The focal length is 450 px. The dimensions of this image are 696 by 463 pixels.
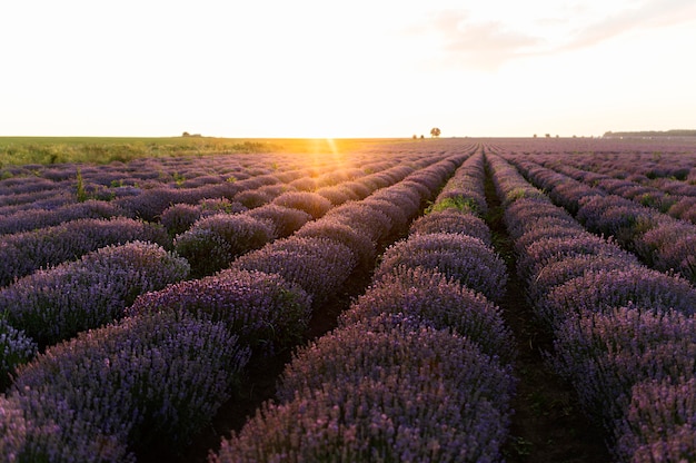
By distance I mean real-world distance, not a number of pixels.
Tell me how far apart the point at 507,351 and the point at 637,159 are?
86.0 ft

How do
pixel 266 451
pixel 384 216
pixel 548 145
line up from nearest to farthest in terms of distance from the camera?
pixel 266 451
pixel 384 216
pixel 548 145

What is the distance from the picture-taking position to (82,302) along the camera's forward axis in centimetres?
364

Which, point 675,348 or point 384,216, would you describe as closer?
point 675,348

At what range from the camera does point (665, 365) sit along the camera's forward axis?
2395mm

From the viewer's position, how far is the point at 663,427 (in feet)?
6.31

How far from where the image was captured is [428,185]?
14.3m

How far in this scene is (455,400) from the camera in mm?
2037

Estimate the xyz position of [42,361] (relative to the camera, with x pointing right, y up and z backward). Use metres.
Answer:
(-1.70, -0.72, -2.53)

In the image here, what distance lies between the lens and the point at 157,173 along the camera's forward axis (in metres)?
16.7

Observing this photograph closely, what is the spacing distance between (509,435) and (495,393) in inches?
16.0

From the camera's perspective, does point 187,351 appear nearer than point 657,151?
Yes

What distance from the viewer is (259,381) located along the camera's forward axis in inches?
136

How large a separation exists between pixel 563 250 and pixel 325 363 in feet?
12.0

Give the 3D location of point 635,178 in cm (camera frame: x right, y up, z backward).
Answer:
(971, 178, -1535)

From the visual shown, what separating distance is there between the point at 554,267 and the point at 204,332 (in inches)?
128

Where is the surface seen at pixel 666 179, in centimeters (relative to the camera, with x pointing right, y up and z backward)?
(1022, 166, -1459)

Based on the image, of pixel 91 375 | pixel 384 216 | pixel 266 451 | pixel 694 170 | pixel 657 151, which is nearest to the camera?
pixel 266 451

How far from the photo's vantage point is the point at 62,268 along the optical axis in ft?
13.7

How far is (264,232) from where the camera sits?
6703 mm

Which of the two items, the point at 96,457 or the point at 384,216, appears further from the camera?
the point at 384,216

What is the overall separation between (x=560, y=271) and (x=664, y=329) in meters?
1.57

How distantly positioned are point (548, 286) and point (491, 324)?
130cm
